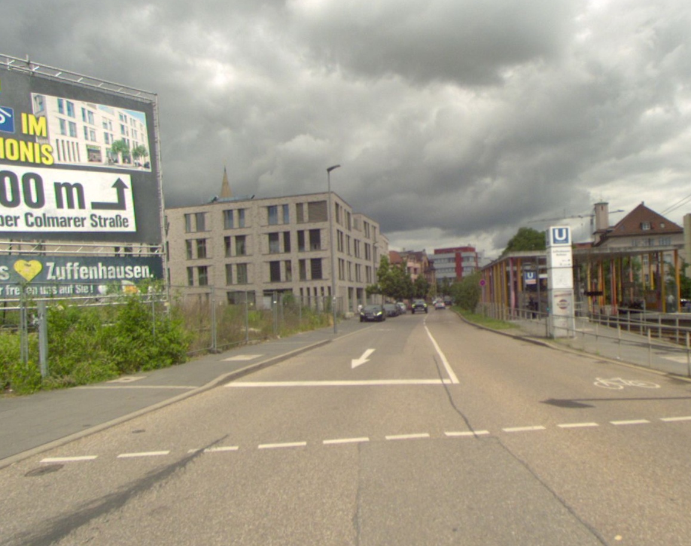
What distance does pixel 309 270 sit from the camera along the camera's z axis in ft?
214

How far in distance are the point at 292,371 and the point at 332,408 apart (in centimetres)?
495

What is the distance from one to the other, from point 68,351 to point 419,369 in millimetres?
7445

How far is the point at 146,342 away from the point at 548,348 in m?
12.0

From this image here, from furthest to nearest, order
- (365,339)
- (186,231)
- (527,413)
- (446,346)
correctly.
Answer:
1. (186,231)
2. (365,339)
3. (446,346)
4. (527,413)

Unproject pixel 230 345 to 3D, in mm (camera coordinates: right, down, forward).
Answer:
(-3610, 2418, 18256)

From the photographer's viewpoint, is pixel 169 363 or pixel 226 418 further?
pixel 169 363

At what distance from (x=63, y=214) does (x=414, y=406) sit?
10599 millimetres

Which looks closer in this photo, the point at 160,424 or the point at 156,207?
the point at 160,424

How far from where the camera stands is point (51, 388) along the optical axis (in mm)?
10631

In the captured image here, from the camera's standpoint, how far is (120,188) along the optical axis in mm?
15639

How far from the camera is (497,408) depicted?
8.46 meters

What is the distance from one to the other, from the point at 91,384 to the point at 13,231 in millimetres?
5071

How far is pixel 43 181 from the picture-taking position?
14.5 m

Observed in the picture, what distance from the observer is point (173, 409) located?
29.4ft

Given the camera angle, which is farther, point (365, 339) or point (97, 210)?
point (365, 339)

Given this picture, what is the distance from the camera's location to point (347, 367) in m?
13.8

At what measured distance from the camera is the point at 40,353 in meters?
10.7

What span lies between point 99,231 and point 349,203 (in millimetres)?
58283

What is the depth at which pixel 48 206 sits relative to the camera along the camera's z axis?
1448 centimetres

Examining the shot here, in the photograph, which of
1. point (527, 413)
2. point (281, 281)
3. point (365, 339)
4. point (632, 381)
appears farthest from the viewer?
point (281, 281)

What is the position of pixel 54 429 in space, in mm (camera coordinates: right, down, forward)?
(-3889, 2155, 7885)

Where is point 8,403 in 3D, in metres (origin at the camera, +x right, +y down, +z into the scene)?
(-5.68, 2.27, 10.06)
